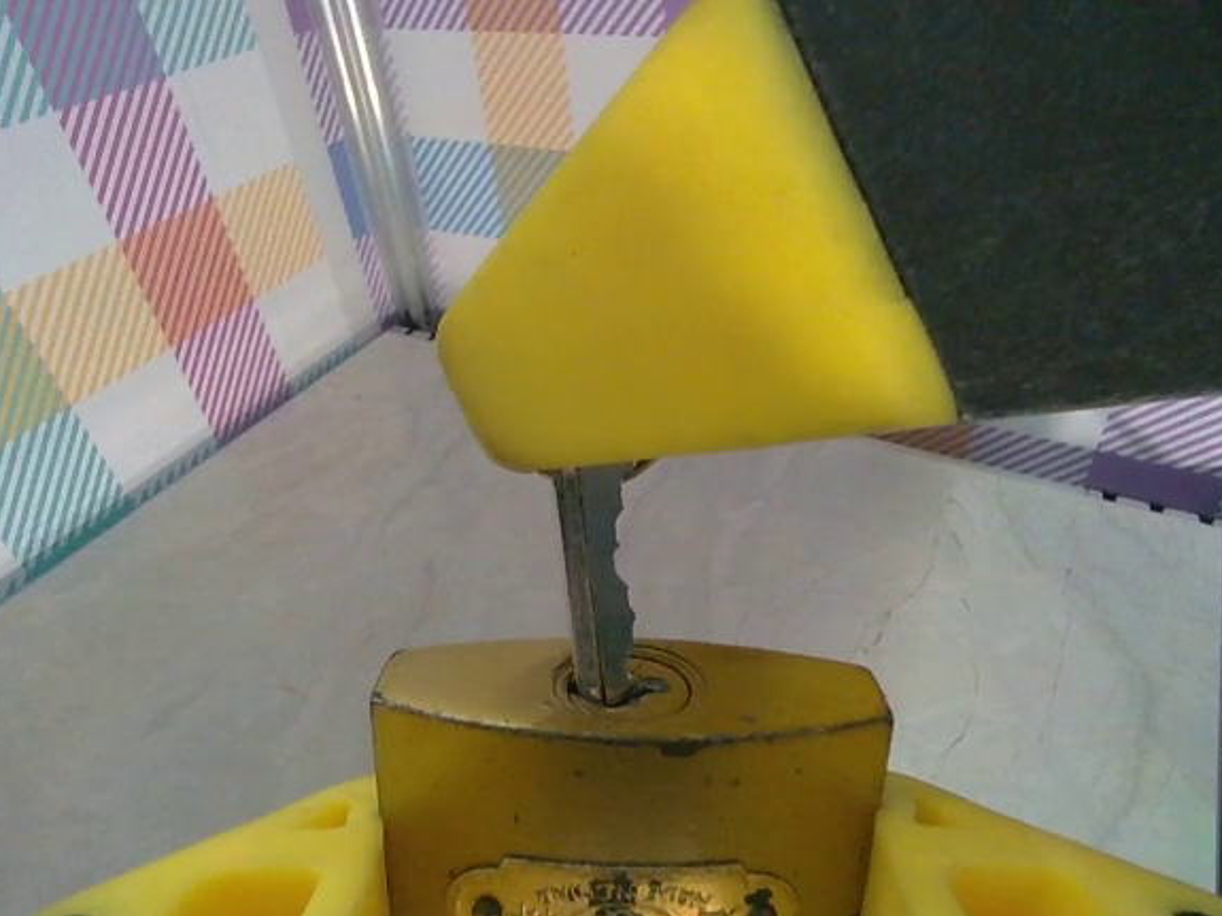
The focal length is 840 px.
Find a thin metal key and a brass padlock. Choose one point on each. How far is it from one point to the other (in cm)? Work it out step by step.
Thin metal key: at (587, 489), depth ≈ 7.5 cm
Brass padlock: at (645, 859), depth ≈ 7.3 cm
Difference across the image ≈ 3.3 cm
Depth difference = 7.5 - 7.3 = 0.2 cm
Total distance = √(difference across the image² + depth difference²) = √(3.3² + 0.2²) = 3.3 cm
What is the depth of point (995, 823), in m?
0.07
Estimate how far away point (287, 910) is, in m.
0.07
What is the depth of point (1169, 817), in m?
0.39
